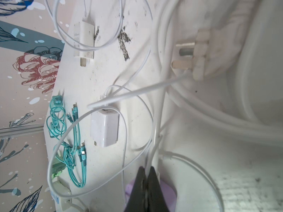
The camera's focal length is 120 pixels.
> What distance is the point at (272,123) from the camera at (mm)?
76 mm.
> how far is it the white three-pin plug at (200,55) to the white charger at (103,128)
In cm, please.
Approximately 15.3 cm.
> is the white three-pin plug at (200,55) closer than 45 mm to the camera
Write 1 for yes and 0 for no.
0
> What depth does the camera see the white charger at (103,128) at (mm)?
About 181 mm.
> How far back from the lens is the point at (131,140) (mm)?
Somewhere near 181 mm.
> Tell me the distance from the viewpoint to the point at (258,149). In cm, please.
Approximately 8.2 cm.
